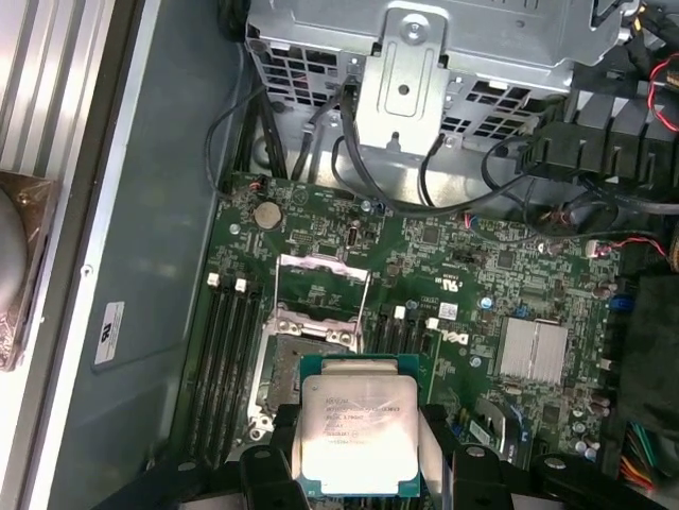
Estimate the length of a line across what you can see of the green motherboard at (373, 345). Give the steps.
Actual size ≈ 30.6 cm
Edges: (195, 312), (601, 388)
Size in pixels = √((601 - 195)² + (388 - 312)²) = 413 px
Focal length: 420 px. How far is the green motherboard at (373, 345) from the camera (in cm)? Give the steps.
Distance = focal length · actual size / size in pixels = 420 · 30.6 / 413 = 31.1 cm
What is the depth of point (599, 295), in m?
0.31
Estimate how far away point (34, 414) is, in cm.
16.4
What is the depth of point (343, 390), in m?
0.16
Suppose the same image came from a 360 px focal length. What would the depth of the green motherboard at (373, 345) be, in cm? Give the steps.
Distance = focal length · actual size / size in pixels = 360 · 30.6 / 413 = 26.7 cm
